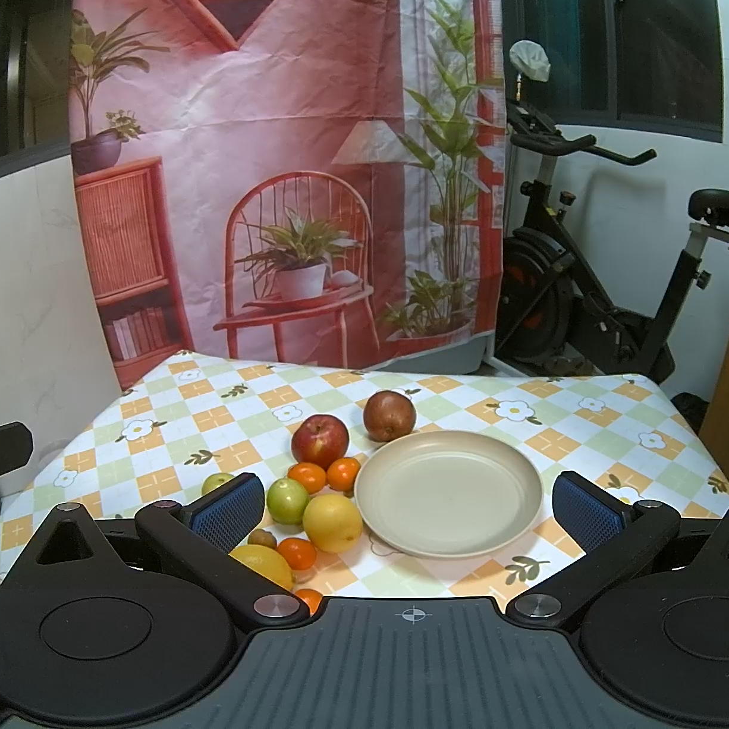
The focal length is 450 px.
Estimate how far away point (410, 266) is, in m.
1.287
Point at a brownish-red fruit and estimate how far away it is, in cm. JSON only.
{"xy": [388, 415], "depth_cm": 53.1}
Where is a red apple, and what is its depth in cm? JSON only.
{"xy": [320, 441], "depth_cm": 47.8}
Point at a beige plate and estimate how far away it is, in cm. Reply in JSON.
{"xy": [449, 494], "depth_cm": 46.5}
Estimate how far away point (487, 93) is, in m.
1.177
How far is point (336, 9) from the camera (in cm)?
82.9
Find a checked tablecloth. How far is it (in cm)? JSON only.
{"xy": [238, 407], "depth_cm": 63.3}
